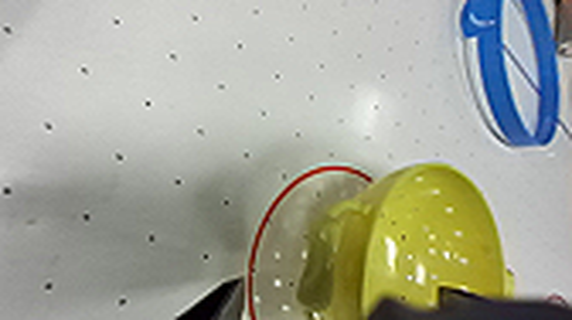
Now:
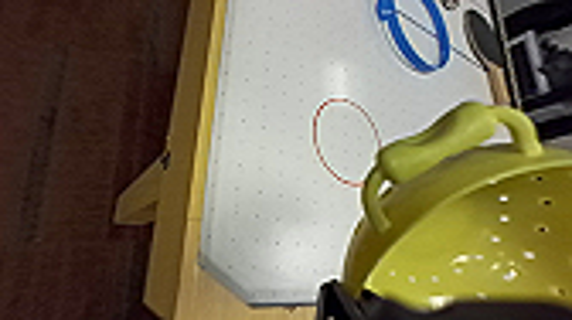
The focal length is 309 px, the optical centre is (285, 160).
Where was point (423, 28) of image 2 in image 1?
[524, 72]
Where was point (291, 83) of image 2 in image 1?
[237, 107]
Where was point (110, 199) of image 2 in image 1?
hidden
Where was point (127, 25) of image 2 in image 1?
out of view
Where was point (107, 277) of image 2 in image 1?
out of view
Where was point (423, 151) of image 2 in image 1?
moved
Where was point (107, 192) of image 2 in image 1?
hidden
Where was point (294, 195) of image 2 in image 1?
out of view
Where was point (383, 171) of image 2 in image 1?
moved
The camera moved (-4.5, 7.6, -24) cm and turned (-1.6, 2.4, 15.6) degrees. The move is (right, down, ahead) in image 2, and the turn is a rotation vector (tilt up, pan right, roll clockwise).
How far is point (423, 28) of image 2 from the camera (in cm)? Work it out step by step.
In image 1: (524, 72)
Lens distortion: small
Corrected for the turn = (524, 72) rotated by (1.6, -2.4, -15.6) degrees = (474, 7)
Parallax in x = 474 - 423 = 51 px
Pixels from centre = 474 - 285 = 189 px
Depth = (focal length · move right - pixels from centre · move ahead) / parallax = (309 · (-4.5) - 189 · (-24)) / 51 = (-1390.5 - (-4536)) / 51 = 3145.5 / 51 = 61.7 cm
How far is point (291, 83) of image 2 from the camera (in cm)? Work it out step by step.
In image 1: (237, 107)
Lens distortion: small
Corrected for the turn = (237, 107) rotated by (1.6, -2.4, -15.6) degrees = (210, 115)
Parallax in x = 210 - 291 = -81 px
Pixels from centre = 210 - 285 = -75 px
Depth = (focal length · move right - pixels from centre · move ahead) / parallax = (309 · (-4.5) - (-75) · (-24)) / (-81) = (-1390.5 - 1800) / (-81) = -3190.5 / (-81) = 39.4 cm
